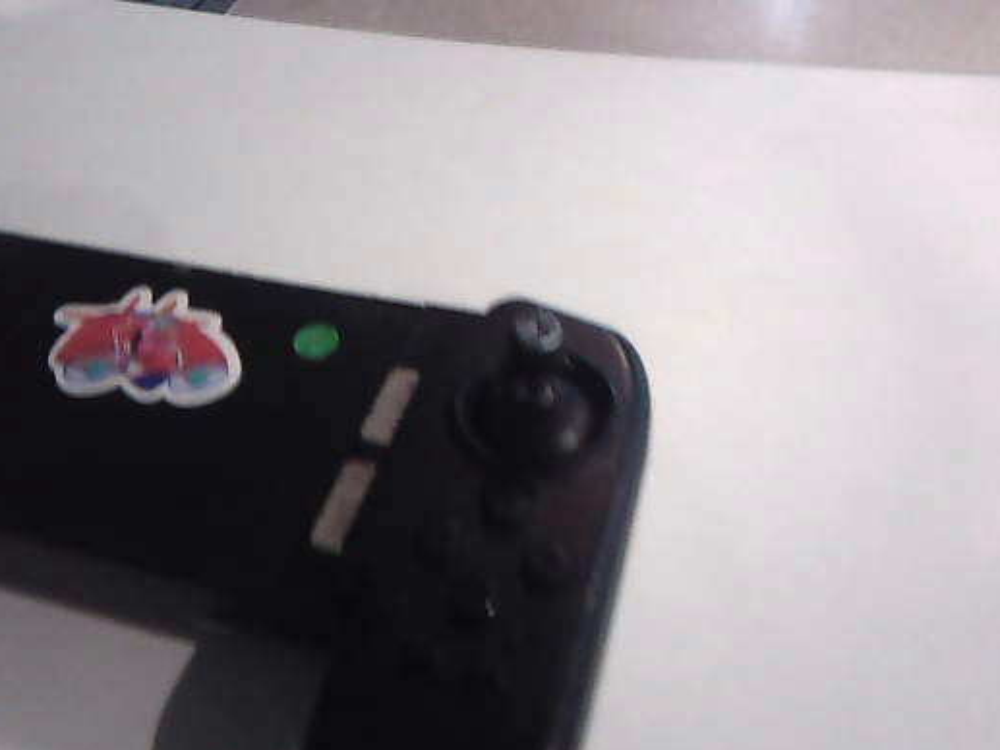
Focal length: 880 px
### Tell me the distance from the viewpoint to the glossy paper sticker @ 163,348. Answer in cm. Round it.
19 cm

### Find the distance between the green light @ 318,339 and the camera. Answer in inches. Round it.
7 in

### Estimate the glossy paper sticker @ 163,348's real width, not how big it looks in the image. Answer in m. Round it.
0.04 m

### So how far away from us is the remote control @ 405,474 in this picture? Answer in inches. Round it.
6 in

